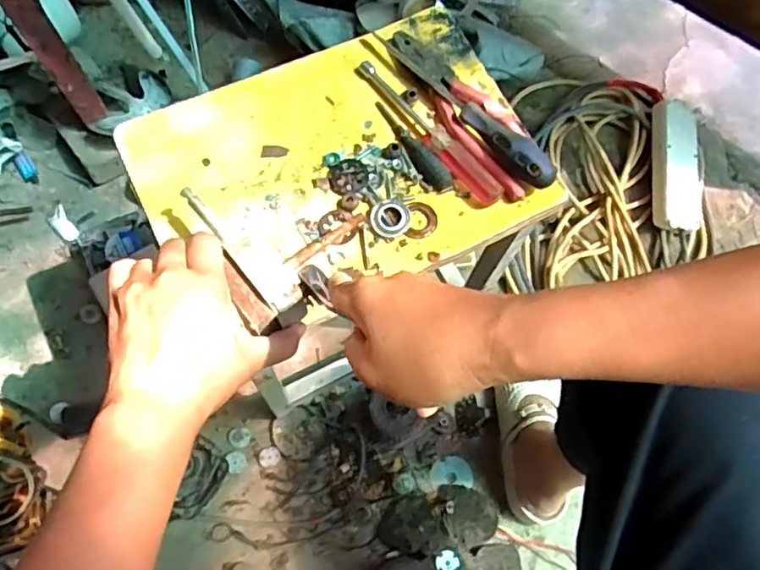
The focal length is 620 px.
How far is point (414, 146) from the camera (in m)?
0.536
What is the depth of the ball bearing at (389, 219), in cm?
51.9
